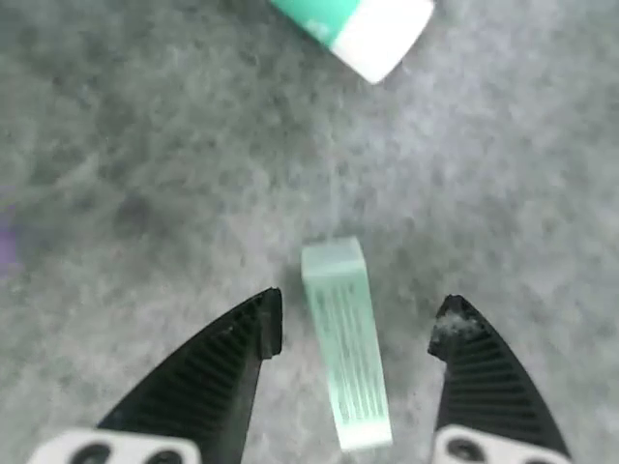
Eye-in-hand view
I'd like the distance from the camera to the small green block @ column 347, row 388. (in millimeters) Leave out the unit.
126
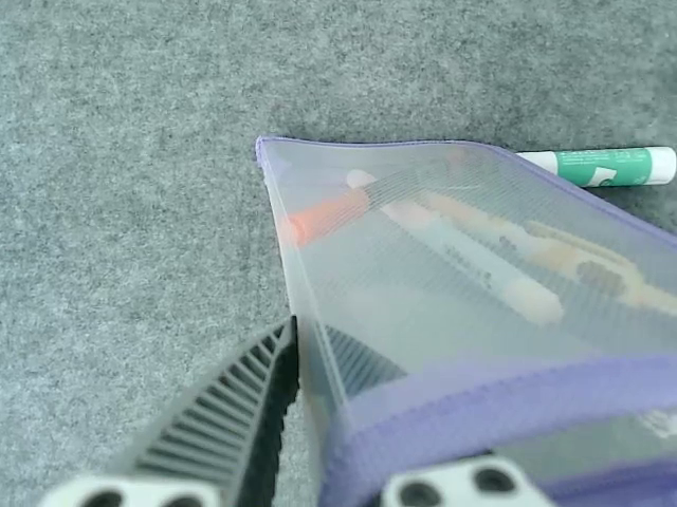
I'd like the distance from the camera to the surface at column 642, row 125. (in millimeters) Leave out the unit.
267
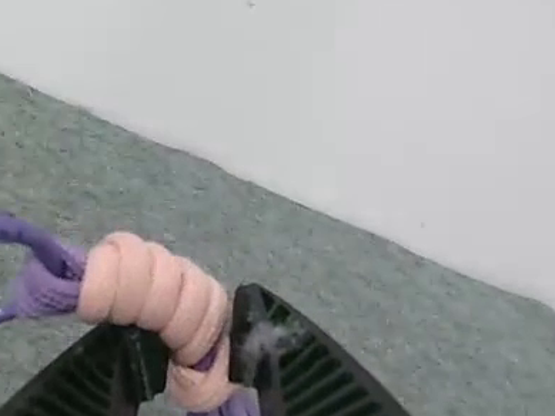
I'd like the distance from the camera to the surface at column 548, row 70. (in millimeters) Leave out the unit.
507
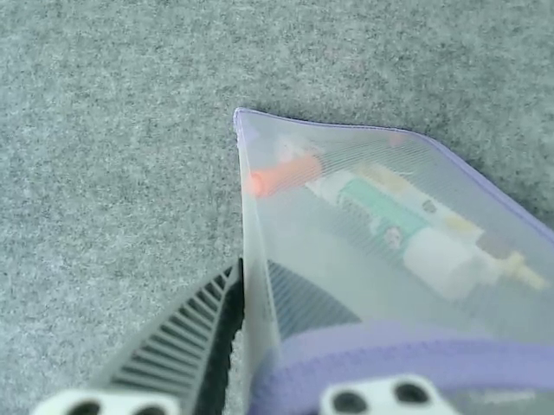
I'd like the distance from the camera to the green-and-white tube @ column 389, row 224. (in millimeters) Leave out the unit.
218
